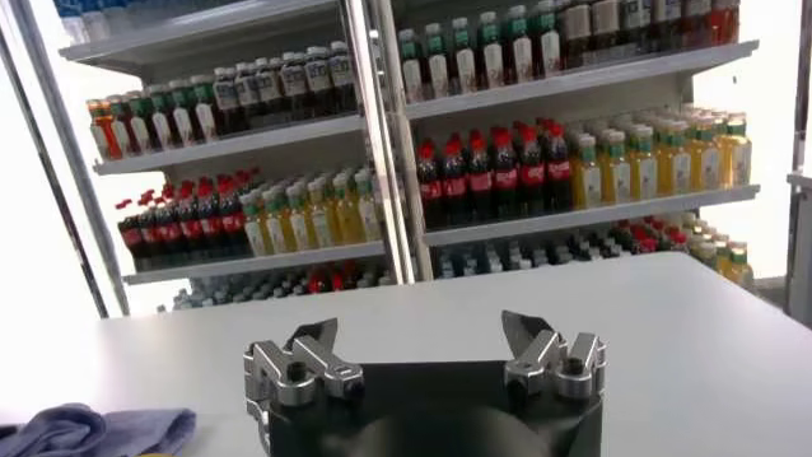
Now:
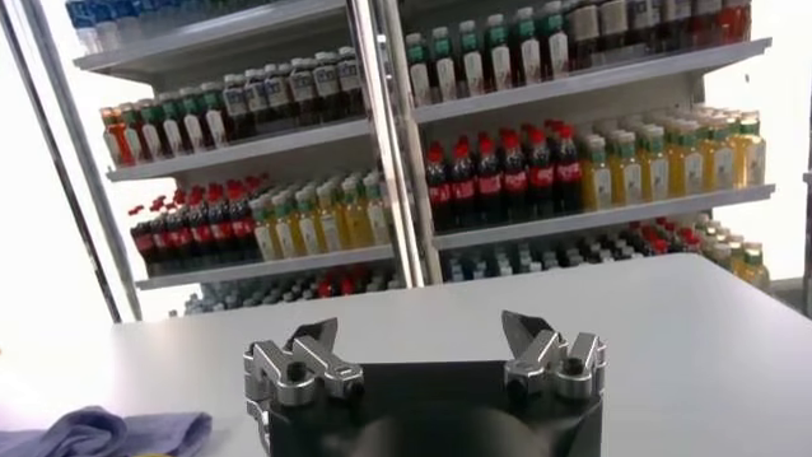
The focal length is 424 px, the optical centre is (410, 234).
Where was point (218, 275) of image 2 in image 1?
[207, 270]
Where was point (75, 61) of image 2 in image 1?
[61, 51]
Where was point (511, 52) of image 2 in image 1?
[503, 50]
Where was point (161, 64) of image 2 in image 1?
[149, 55]
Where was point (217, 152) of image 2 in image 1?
[206, 146]
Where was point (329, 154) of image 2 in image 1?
[320, 150]
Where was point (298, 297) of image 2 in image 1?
[288, 292]
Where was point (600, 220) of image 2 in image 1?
[589, 218]
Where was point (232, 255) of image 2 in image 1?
[221, 250]
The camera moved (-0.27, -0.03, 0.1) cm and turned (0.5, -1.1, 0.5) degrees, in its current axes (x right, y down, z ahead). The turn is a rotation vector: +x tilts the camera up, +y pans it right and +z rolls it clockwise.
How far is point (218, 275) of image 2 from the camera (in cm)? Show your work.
Same point in image 1: (207, 270)
Lens distortion: small
Corrected for the turn = (207, 270) rotated by (-0.5, 1.1, -0.5) degrees = (217, 275)
Shift in x = 217 - 218 = -1 px, too small to triangulate
Depth by eye: about 132.5 cm
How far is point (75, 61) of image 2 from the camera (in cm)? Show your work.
Same point in image 1: (61, 51)
Lens distortion: small
Corrected for the turn = (61, 51) rotated by (-0.5, 1.1, -0.5) degrees = (74, 61)
Shift in x = 74 - 75 = -1 px, too small to triangulate
Depth by eye: about 130.1 cm
